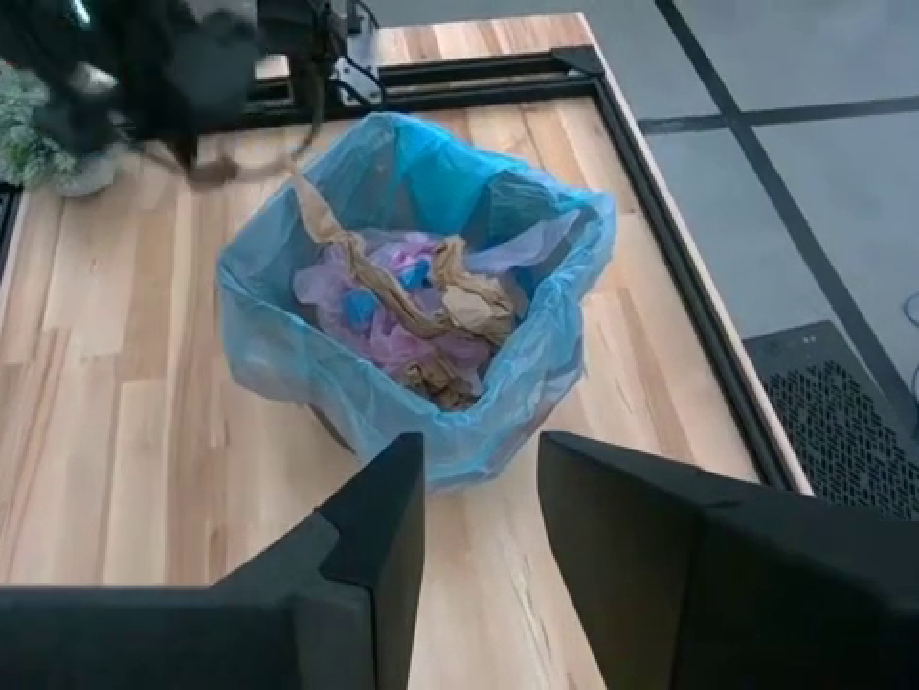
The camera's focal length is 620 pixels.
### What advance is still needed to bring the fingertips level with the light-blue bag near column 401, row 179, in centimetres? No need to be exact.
About 40 centimetres

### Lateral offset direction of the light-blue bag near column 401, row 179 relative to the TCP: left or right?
Left

